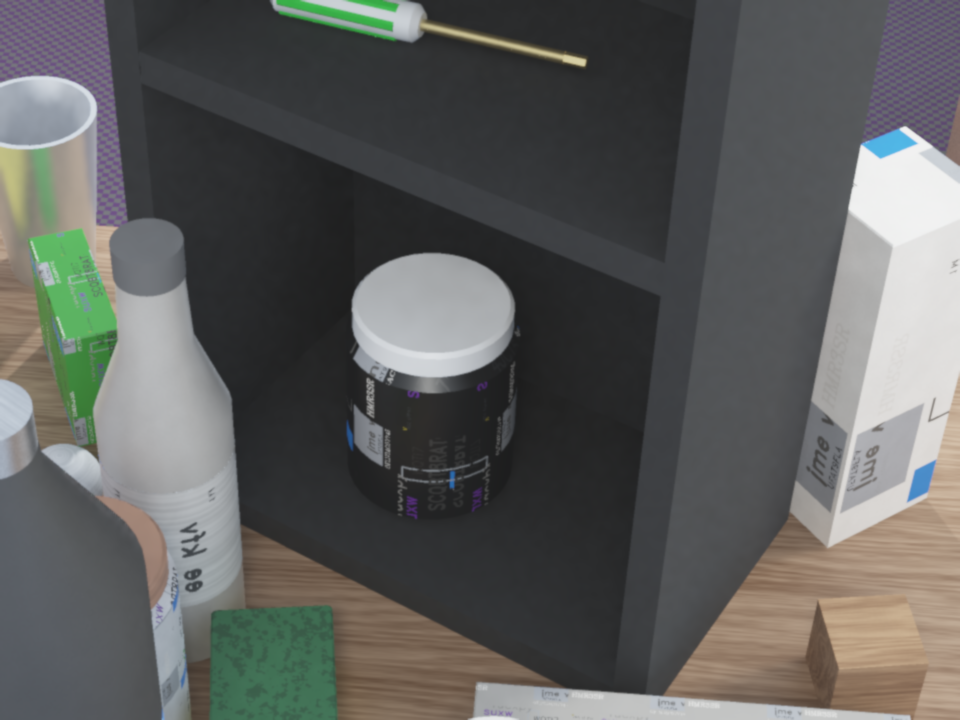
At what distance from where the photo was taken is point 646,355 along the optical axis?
3.341 feet

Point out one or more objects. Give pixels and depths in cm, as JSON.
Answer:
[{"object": "bottle", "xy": [171, 427], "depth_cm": 85.2}, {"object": "box", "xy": [73, 323], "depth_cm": 101.3}]

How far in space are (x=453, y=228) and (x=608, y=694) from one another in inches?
10.74

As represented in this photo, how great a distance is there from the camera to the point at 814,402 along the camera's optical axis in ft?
3.22

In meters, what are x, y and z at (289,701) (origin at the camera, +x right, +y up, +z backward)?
(-0.084, -0.151, -0.887)

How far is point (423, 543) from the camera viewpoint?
98.8 cm

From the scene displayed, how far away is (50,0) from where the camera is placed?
281.8 cm

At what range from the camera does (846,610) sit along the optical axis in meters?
0.93

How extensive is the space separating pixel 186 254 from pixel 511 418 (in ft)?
0.58

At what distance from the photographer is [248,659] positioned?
90.4cm

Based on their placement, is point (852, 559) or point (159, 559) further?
point (852, 559)

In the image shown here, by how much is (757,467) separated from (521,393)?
17.8cm

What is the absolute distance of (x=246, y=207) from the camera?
3.206 feet

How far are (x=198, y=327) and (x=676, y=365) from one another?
0.960ft

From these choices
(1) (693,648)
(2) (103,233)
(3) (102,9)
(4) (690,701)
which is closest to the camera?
(4) (690,701)

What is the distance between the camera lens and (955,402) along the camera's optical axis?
110.1 cm

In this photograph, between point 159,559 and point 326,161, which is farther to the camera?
point 326,161

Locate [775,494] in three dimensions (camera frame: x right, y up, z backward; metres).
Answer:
(0.145, -0.066, -0.985)
